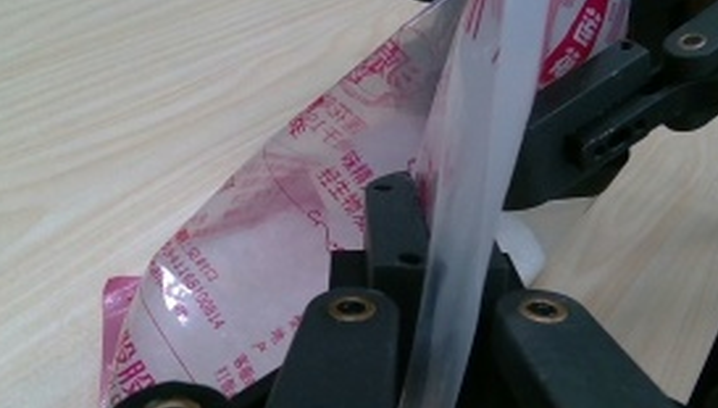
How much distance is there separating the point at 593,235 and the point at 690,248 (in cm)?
5.7

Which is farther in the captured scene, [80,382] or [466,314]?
[80,382]

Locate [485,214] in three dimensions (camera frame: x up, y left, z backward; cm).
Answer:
(-0.1, -1.7, -7.6)

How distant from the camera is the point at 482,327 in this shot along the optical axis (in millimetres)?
80

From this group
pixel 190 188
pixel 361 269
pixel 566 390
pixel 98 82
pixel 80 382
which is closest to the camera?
pixel 566 390

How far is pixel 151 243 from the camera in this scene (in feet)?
0.755

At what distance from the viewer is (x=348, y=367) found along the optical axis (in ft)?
0.209

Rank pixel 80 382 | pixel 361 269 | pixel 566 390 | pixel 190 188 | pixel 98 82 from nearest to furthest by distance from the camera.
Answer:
pixel 566 390, pixel 361 269, pixel 80 382, pixel 190 188, pixel 98 82

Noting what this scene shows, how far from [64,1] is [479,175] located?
0.332 metres

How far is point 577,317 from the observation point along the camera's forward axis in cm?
7.2

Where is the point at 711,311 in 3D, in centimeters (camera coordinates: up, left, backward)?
(-5.2, -17.0, -26.7)

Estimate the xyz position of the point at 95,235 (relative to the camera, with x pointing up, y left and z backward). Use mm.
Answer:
(-13, 103, -227)

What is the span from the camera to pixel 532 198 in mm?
125

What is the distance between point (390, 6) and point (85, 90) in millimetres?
215

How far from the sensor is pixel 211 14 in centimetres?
35.2

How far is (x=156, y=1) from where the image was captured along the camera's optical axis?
1.144ft

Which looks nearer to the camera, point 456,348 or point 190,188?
point 456,348

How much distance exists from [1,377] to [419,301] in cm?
16.4

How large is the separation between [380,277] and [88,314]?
158mm

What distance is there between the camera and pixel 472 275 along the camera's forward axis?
0.248 feet

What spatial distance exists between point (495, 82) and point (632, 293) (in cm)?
22.9

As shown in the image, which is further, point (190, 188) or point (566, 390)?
point (190, 188)

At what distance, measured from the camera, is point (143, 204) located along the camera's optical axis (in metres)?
0.243
